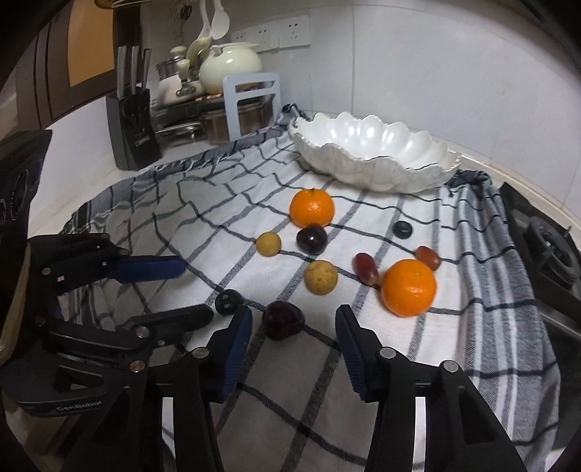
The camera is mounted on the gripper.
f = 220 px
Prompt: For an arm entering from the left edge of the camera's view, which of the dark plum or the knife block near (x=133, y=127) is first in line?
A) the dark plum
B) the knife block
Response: B) the knife block

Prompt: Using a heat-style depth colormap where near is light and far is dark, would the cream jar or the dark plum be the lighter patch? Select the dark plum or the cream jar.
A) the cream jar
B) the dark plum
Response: B) the dark plum

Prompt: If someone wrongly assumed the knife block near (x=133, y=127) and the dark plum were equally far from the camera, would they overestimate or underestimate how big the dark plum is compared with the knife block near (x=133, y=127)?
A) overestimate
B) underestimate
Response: A) overestimate

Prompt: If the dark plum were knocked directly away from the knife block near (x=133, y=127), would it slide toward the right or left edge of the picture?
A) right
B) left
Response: A) right

